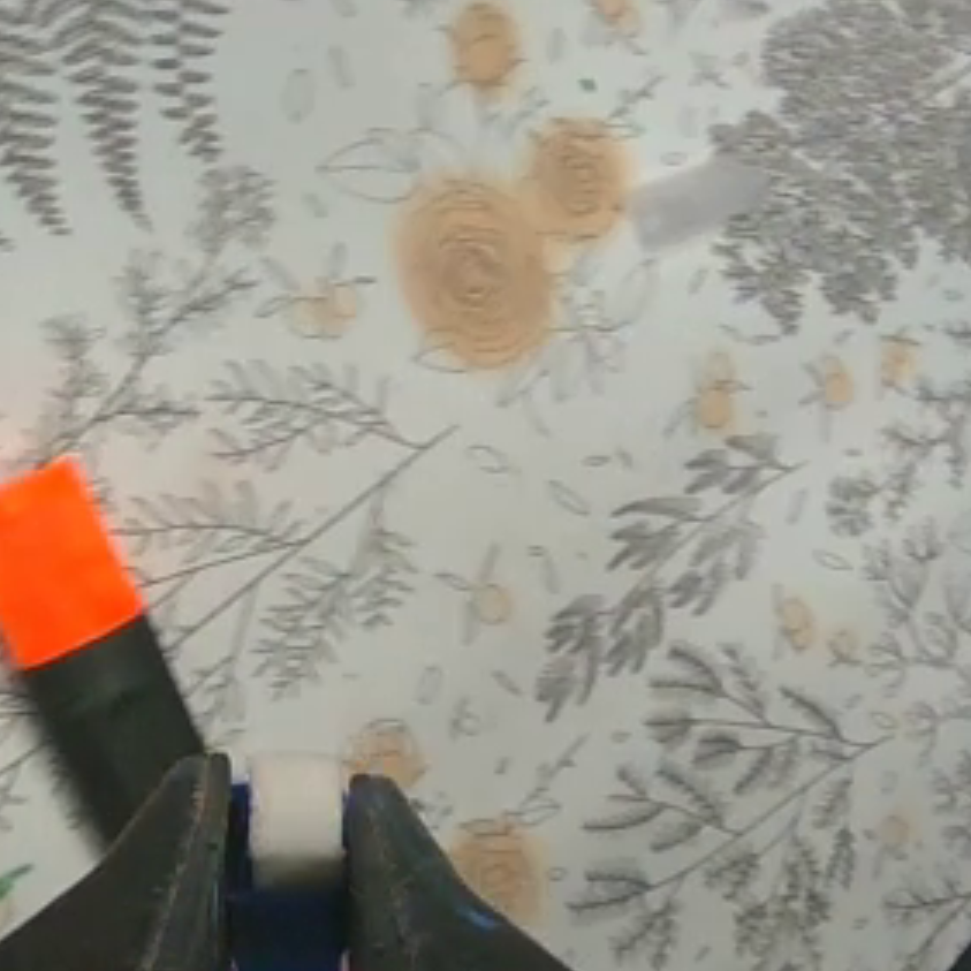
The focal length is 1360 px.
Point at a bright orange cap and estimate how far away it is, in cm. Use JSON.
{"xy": [39, 554], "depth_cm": 24.6}
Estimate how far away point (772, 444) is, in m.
0.36
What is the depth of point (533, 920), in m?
0.31
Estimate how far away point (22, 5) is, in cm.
26.6
